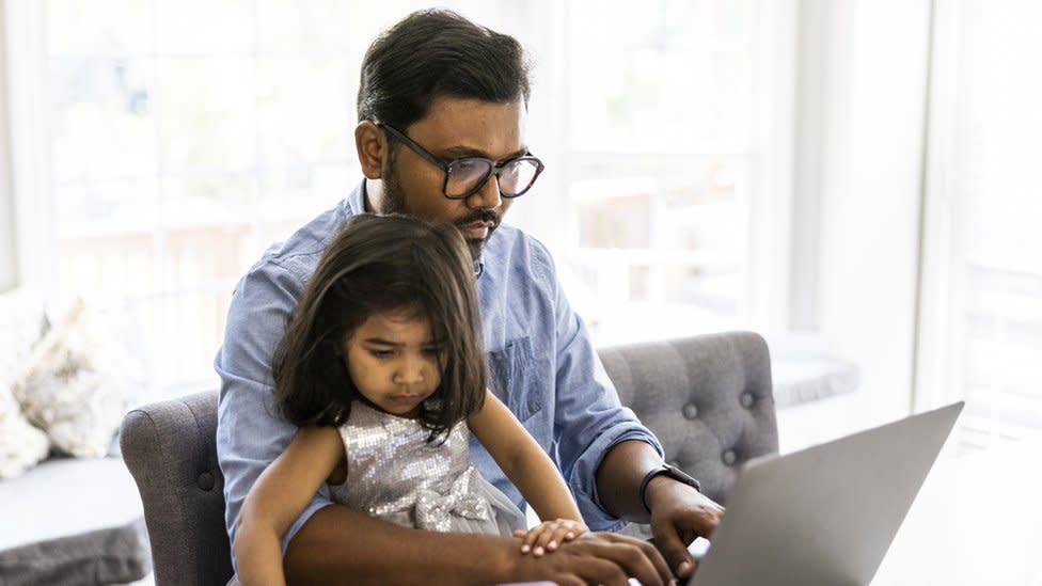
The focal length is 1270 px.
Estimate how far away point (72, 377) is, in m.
3.109
